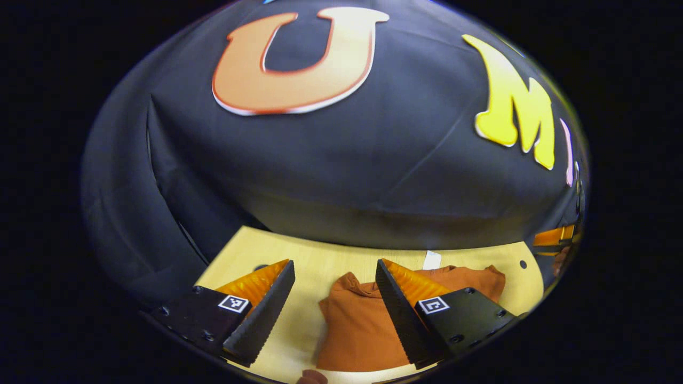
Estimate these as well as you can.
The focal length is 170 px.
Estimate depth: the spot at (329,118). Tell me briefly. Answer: It's about 235 millimetres away.
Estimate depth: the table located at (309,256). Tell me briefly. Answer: It's about 404 millimetres away.
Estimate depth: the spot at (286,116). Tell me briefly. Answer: It's about 237 millimetres away.
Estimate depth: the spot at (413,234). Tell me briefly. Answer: It's about 364 millimetres away.
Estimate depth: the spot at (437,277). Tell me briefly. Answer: It's about 323 millimetres away.
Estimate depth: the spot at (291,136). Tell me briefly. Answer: It's about 256 millimetres away.
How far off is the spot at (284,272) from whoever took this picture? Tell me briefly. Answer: Estimated at 115 millimetres.
